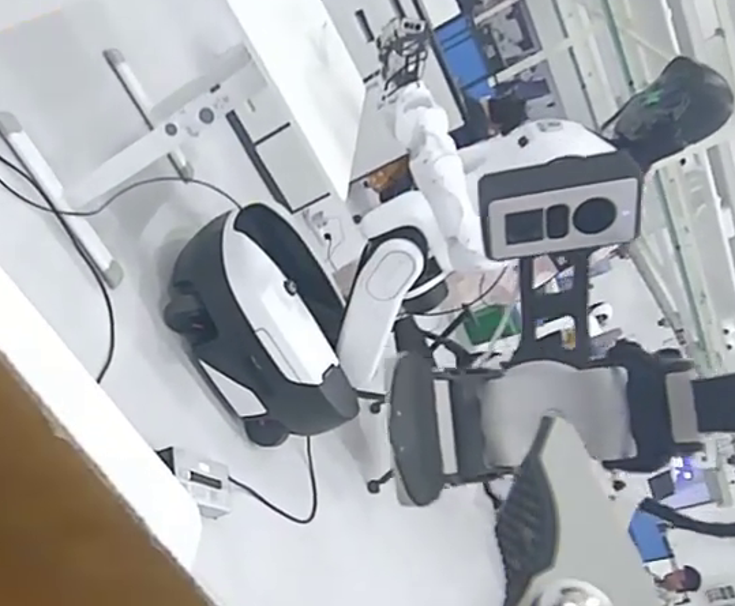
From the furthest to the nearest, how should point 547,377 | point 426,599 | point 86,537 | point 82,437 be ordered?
point 426,599 > point 82,437 > point 547,377 > point 86,537

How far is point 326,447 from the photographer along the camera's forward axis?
2.551 meters

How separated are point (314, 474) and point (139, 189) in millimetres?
1177

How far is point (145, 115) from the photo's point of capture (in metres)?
2.154

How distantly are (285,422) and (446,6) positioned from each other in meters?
4.292

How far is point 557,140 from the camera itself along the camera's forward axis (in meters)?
1.757

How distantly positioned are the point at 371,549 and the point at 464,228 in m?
1.521

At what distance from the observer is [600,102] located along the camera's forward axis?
6487 millimetres

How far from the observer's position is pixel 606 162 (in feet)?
1.058

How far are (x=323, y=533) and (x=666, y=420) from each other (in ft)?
7.033

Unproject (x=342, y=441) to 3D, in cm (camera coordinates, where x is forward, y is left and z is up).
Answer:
(272.4, 9.2, -57.6)

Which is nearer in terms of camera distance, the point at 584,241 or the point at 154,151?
the point at 584,241

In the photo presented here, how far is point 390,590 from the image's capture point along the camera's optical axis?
2.590 metres

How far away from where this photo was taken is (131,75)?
2.140 metres

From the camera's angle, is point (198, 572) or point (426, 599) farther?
point (426, 599)

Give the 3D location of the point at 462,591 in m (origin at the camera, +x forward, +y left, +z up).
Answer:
(3.328, -0.495, -1.463)

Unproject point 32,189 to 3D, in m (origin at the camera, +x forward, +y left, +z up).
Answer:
(1.497, 0.804, 0.290)

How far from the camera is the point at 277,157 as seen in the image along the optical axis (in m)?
3.010

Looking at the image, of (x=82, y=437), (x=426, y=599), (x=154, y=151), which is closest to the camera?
(x=82, y=437)

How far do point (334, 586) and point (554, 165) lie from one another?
2.140 metres

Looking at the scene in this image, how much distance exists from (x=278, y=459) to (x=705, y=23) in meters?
5.637

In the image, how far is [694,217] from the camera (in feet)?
21.103

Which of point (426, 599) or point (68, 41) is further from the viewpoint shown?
point (426, 599)
